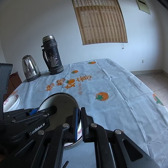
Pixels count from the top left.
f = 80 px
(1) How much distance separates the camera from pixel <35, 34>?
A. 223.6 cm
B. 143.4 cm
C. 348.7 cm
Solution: B.
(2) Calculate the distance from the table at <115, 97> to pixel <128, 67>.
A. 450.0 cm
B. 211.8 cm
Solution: B.
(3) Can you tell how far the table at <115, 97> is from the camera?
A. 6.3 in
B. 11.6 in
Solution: B.
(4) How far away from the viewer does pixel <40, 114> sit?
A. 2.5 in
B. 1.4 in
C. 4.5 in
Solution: C.
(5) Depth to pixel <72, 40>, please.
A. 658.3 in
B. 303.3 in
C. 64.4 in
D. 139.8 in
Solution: C.
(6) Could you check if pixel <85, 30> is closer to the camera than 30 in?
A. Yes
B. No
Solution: B.
